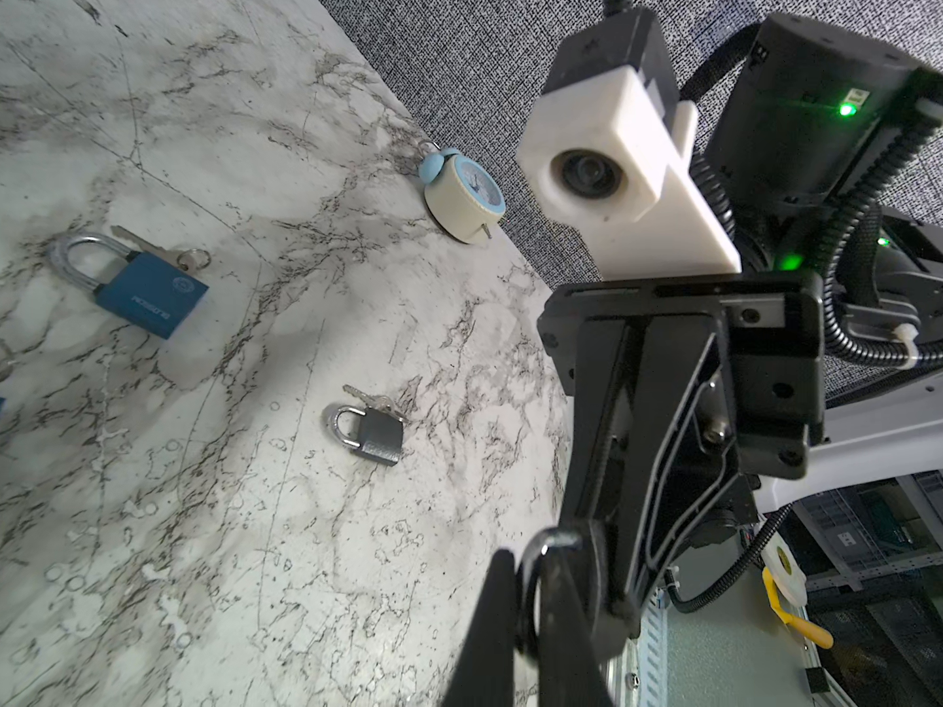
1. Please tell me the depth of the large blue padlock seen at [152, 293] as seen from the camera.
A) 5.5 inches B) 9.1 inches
B) 9.1 inches
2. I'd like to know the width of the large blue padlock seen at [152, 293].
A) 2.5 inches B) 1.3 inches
B) 1.3 inches
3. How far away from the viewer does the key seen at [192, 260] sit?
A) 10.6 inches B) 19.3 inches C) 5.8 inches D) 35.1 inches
A) 10.6 inches
